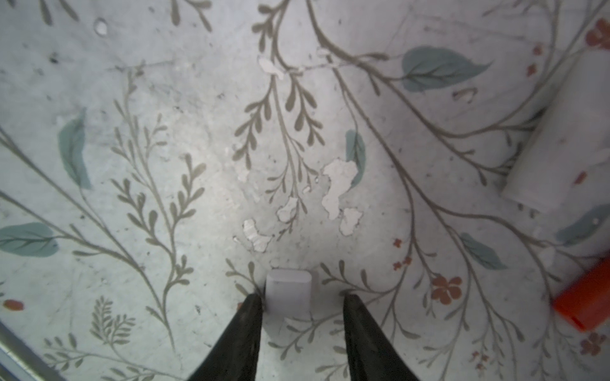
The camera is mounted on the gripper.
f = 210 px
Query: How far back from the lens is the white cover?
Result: about 9.2 cm
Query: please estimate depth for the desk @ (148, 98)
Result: about 7.6 cm
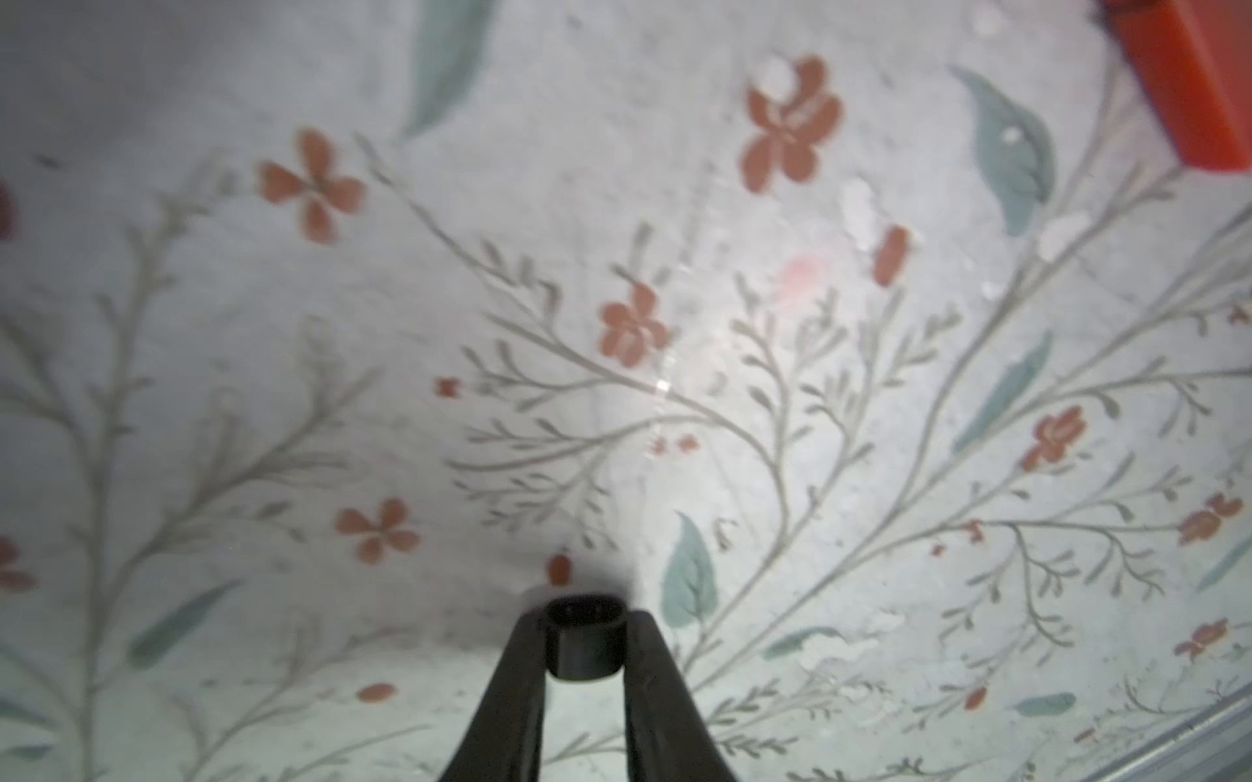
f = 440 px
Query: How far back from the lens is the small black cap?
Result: about 8.7 cm
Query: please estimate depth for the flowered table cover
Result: about 7.0 cm
